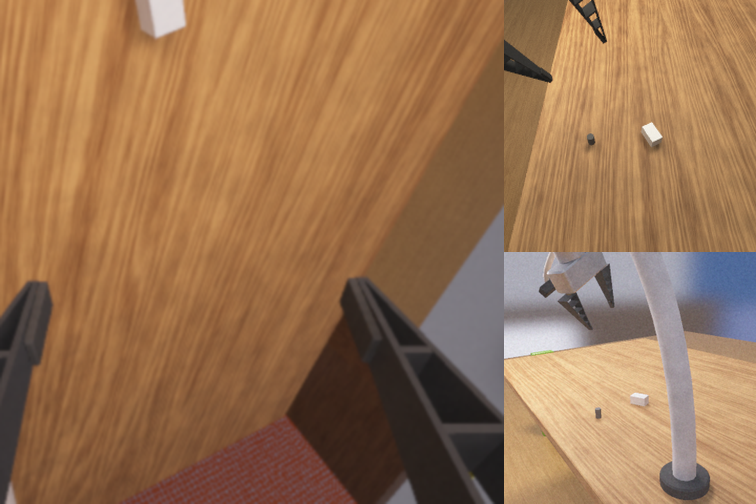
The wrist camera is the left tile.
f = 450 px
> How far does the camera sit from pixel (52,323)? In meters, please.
0.509
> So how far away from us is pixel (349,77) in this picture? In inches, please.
22.9
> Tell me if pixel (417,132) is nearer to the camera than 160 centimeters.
yes
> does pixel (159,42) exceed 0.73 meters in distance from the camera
no
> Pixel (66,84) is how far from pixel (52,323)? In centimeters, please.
29.0
